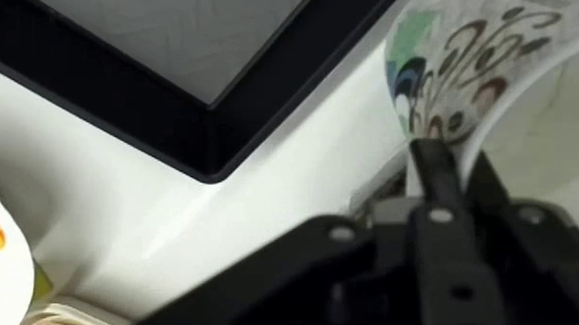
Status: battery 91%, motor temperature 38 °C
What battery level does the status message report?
91%
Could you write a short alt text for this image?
A black gripper holds the rim of a patterned white dish over a white surface.
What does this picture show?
It shows a close-up, slightly blurry view of a black gripper at the rim of a decorated white dish, with a black-edged object nearby on a white surface.
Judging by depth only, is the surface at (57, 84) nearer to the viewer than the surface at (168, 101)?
yep
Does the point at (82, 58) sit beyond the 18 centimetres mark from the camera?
yep
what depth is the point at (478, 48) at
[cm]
approx. 17.9 centimetres
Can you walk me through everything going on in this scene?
A dark mechanical gripper reaches in from the bottom and appears to be holding the edge of a white dish with a colourful swirling pattern. Below it is a white surface with a black-framed object at the upper left. Parts of other light-coloured items peek in at the lower left corner.
